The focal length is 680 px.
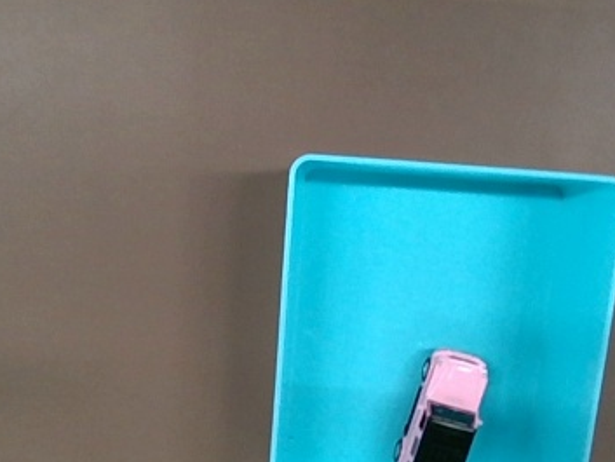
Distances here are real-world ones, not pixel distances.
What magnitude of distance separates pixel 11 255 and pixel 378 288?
322 mm

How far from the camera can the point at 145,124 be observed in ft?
1.87

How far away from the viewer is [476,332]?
0.59 meters

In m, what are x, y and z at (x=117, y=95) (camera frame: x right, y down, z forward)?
(-0.159, -0.113, 0.568)

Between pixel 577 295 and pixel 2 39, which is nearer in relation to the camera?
pixel 577 295

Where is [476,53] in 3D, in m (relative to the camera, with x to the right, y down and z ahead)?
(0.138, -0.145, 0.564)

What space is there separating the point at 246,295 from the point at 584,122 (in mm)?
318

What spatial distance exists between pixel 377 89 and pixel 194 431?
1.112ft

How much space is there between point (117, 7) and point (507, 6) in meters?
0.32

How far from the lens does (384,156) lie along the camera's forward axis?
57.3cm

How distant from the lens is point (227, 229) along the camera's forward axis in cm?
57.9

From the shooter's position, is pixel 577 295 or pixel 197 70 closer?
pixel 577 295

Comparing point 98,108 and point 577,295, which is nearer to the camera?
point 577,295

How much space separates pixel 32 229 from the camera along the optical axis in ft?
1.90

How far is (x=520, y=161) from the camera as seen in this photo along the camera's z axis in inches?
22.56

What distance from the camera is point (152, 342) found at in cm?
58.9

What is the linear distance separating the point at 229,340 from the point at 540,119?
1.063ft

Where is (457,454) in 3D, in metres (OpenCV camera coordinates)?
(0.122, 0.183, 0.544)

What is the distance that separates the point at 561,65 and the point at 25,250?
47.9 cm

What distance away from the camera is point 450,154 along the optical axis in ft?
1.88

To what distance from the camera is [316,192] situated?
57.6 cm
